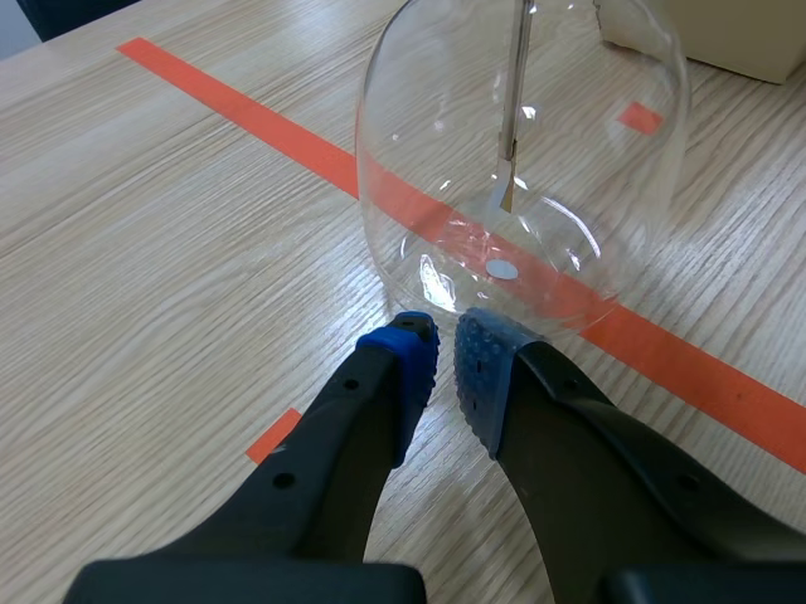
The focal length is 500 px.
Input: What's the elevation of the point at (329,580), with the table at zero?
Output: approximately 9.5 cm
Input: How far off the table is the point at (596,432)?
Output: approximately 6.9 cm
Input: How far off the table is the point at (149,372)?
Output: approximately 0.0 cm
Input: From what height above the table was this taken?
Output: approximately 14.4 cm
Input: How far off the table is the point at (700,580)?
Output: approximately 9.0 cm
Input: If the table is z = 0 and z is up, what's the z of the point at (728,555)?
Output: approximately 8.2 cm
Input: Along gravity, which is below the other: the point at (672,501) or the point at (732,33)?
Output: the point at (732,33)
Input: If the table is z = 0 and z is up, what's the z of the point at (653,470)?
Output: approximately 7.4 cm
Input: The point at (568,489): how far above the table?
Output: approximately 5.6 cm
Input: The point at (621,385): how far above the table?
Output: approximately 0.0 cm
